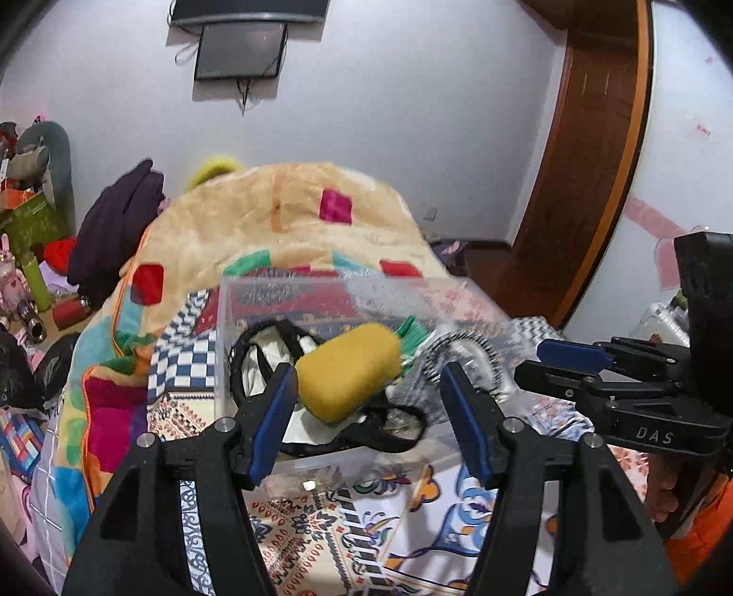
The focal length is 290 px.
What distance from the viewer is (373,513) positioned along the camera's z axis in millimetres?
160

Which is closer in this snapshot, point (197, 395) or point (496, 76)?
point (197, 395)

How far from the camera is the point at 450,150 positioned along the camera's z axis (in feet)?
5.236

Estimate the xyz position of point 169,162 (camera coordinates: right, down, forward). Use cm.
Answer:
(-98.7, -67.3, 107.5)

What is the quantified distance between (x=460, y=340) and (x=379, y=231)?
54.3cm

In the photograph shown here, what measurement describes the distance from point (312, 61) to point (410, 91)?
0.565 m

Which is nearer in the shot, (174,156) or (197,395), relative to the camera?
(197,395)

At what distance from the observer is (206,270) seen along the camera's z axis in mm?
504

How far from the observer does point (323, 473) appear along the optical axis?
128 millimetres

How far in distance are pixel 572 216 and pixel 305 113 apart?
182.0cm

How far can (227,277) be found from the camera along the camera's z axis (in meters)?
0.217

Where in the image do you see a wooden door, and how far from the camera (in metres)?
[581,156], 1.404 metres

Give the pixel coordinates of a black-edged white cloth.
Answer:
(262,363)

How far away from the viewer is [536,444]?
6.2cm

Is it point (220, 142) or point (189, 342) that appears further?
point (220, 142)

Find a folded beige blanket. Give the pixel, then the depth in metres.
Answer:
(300, 217), 0.638 metres

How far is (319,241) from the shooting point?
57.1 cm

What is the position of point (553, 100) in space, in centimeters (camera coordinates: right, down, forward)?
(142.3, -150.4, 147.0)

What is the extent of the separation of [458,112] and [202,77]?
4.694ft

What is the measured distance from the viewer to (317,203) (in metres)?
0.663

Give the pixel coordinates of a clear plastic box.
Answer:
[285, 292]
